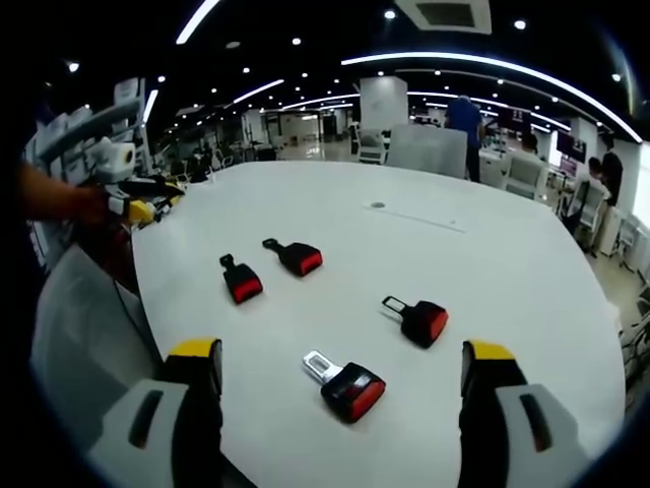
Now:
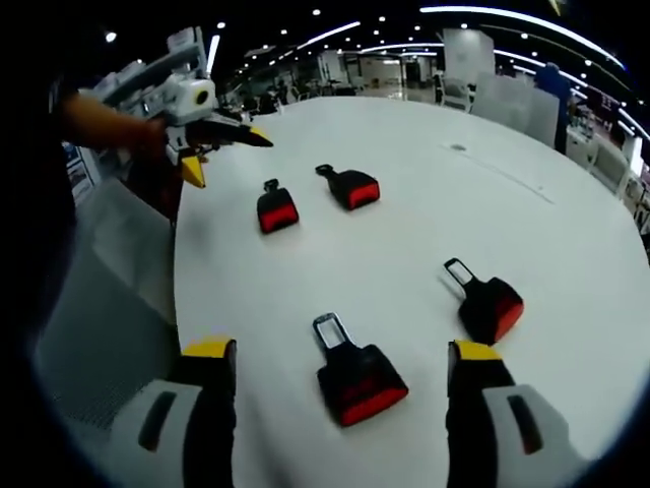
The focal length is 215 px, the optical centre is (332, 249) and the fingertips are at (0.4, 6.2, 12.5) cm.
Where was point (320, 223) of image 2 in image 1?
[280, 289]
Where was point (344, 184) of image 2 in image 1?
[293, 256]
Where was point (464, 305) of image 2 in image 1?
[403, 325]
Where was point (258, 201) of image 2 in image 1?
[224, 277]
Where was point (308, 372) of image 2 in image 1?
[310, 397]
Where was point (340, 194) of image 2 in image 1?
[291, 264]
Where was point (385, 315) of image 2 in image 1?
[350, 344]
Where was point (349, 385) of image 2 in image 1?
[347, 388]
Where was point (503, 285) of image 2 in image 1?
[428, 304]
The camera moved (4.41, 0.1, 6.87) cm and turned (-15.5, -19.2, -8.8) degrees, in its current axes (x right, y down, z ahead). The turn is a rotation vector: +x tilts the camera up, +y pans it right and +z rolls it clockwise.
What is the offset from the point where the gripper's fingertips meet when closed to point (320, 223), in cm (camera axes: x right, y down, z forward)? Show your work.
In image 1: (280, 289)
Lens distortion: too large to triangulate
Depth by eye ≈ 26.6 cm
Right of the camera = (x − centre x) × depth / focal length = (320 − 332) × 26.6 / 215 = -1.5 cm
Down from the camera = (y − centre y) × depth / focal length = (223 − 249) × 26.6 / 215 = -3.2 cm
From the fingertips = (right, down, depth) − fingertips = (-1.5, -3.2, 26.6) − (0.4, 6.2, 12.5) = (-1.9, -9.4, 14.1) cm
If I closed now, would that point be between the fingertips? no
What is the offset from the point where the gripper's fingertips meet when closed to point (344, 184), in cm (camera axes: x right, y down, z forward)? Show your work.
In image 1: (293, 256)
Lens distortion: small
With the camera's turn undone = (293, 256) rotated by (15.5, 19.2, 8.8) degrees = (370, 196)
Disparity in x = 370 − 344 = 26 px
Pixels from centre = 370 − 332 = 38 px
Depth = (focal length × move right − pixels from centre × move ahead) / disparity = (215 × 4.41 − 38 × 6.87) / 26 = (948.15 − 261.06) / 26 = 687.09 / 26 = 26.4 cm
Right of the camera ≈ 1.5 cm
Down from the camera ≈ -8.3 cm
From the fingertips = (right, down, depth) − fingertips = (1.5, -8.3, 26.4) − (0.4, 6.2, 12.5) = (1.1, -14.5, 13.9) cm
If I closed now, would that point be between the fingertips? no
